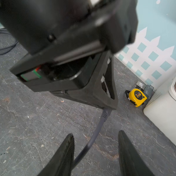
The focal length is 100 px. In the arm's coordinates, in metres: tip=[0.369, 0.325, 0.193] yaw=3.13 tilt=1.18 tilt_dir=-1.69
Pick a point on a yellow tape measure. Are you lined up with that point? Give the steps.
Yellow tape measure: pixel (137, 97)
Going straight down, the gripper lands at: (74, 160)
Error right in the image ≈ 0.192 m
Error up in the image ≈ 0.172 m
Image right, in the arm's axes = (cos(yaw), sin(yaw)) = (cos(3.13), sin(3.13)) = (-1.000, 0.012)
Image up, in the arm's axes = (-sin(yaw), cos(yaw)) = (-0.012, -1.000)
Move = error right · image right + error up · image up = 0.192 · (-1.000, 0.012) + 0.172 · (-0.012, -1.000) = (-0.194, -0.170) m
New position = tip + move = (0.369, 0.325) + (-0.194, -0.170) = (0.175, 0.155) m
Length of the move = √((-0.194)² + (-0.170)²) = 0.258 m
Lined up (within 0.02 m)? 0.258 ≥ 0.02, so no
